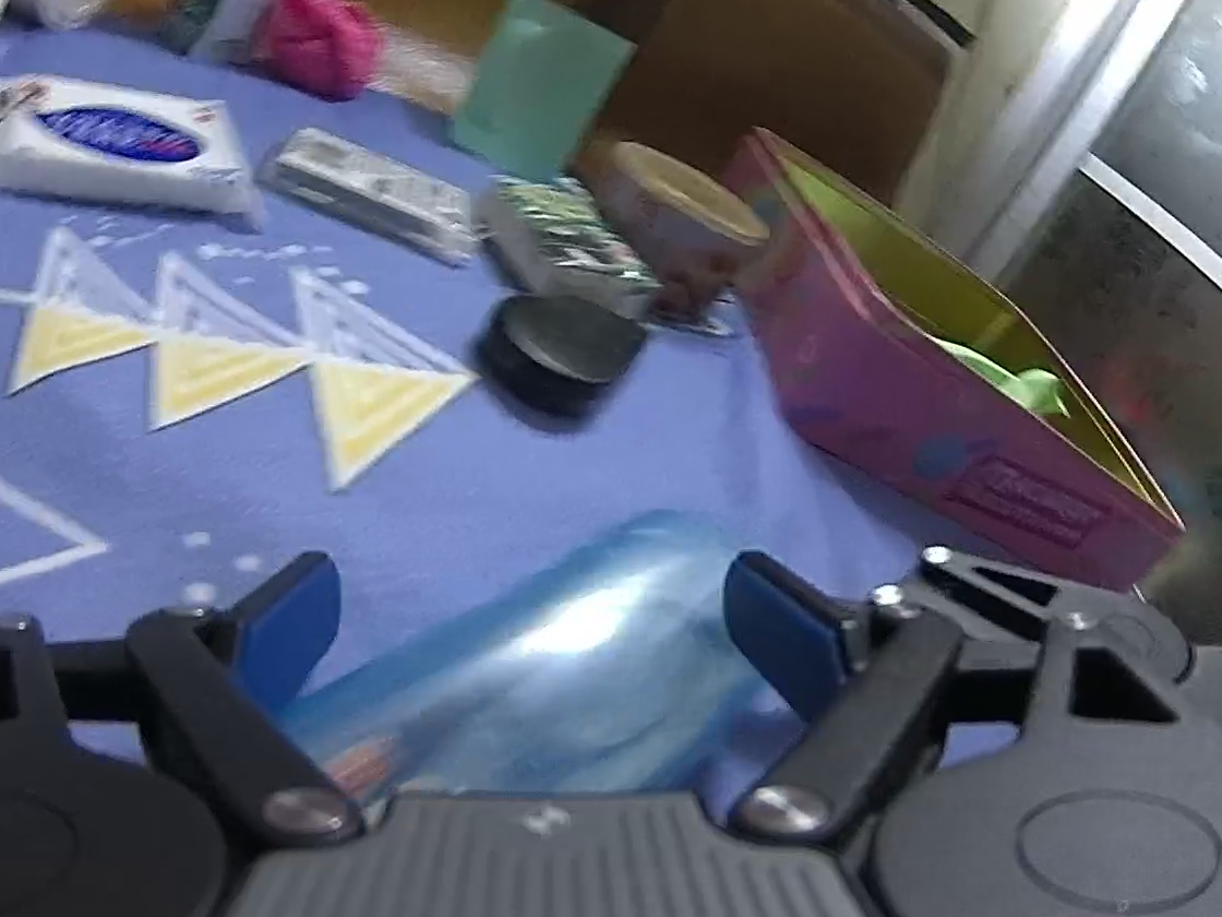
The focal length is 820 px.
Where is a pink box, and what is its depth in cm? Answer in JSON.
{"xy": [950, 359], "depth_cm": 31.9}
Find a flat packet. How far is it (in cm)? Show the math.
Location: (372, 190)
Opposite edges: (275, 150), (475, 235)
Size in pixels = sqrt((475 - 275)^2 + (235 - 150)^2) = 217 px
True size ≈ 8.6 cm
Distance from the camera = focal length * true size / size in pixels = 820 * 8.6 / 217 = 32.5 cm
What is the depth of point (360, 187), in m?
0.298
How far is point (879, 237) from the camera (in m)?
0.608
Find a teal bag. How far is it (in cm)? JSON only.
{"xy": [541, 86], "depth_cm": 43.6}
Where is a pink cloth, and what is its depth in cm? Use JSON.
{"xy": [318, 37], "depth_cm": 38.8}
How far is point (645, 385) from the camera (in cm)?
30.9
